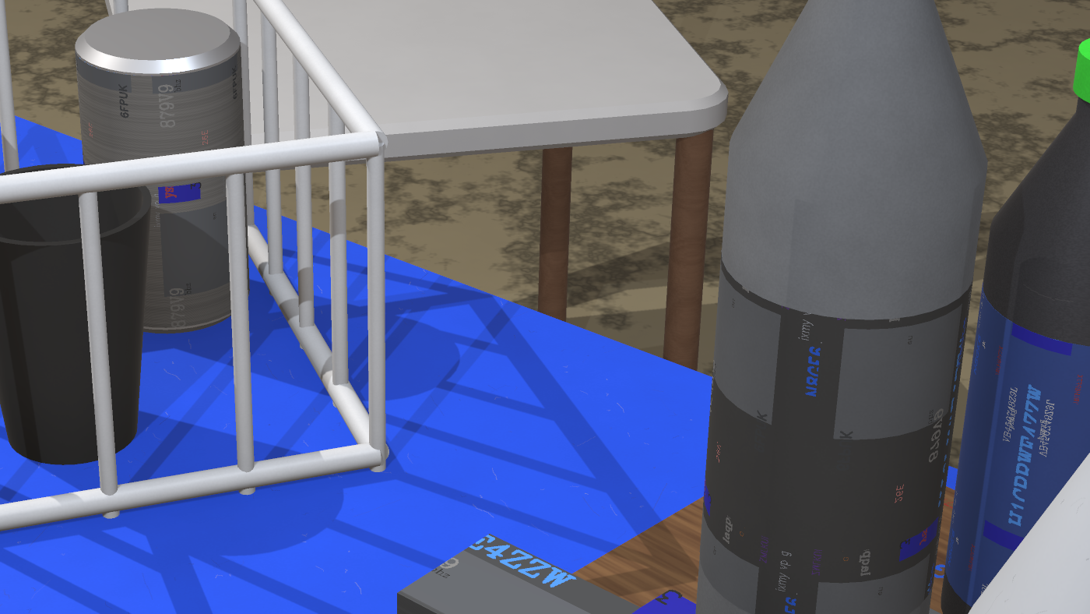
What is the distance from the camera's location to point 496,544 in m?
0.745

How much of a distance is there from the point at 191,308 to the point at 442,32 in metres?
0.884

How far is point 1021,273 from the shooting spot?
0.702 meters

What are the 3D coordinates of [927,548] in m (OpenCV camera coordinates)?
(0.120, 0.076, 0.709)

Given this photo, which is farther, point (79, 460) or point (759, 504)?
point (79, 460)

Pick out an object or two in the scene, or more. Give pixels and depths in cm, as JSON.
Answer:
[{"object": "cup", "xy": [59, 321], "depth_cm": 81.7}]

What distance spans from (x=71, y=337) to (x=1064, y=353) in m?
0.354

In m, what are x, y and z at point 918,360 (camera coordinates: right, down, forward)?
(0.110, 0.016, 0.665)

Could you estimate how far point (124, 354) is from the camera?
33.12 inches

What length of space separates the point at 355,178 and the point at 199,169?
1874 mm

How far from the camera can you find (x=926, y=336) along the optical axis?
663 mm

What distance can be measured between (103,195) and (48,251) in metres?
0.064

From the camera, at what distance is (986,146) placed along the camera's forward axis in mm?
2774

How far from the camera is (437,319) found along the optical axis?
0.963 meters

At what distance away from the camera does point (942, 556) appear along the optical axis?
0.815 metres

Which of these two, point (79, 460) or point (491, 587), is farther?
point (79, 460)

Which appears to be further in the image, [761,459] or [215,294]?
[215,294]

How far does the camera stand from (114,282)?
32.27 inches
